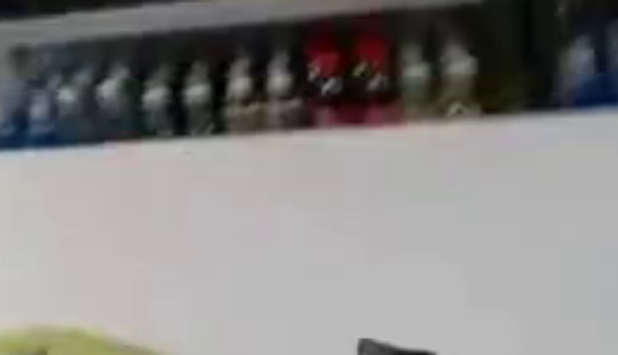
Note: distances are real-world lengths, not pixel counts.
Straight-line distance, pixel column 174, row 8 to pixel column 320, row 138: 2.4 ft.
From the lens, pixel column 474, row 140 is about 1.8 ft away.
The estimated depth of pixel column 76, row 121 from the camera is 4.3 ft.
The camera sees pixel column 81, row 266 at a depth of 1.4 ft.
Going straight from pixel column 81, row 98 to pixel column 474, row 140 covers 3.1 ft.
Looking at pixel column 320, row 138 and pixel column 174, row 8, the camera sits closer to pixel column 320, row 138.
A string stretched from pixel column 313, row 50 to pixel column 81, row 266 would measure 3.2 ft.
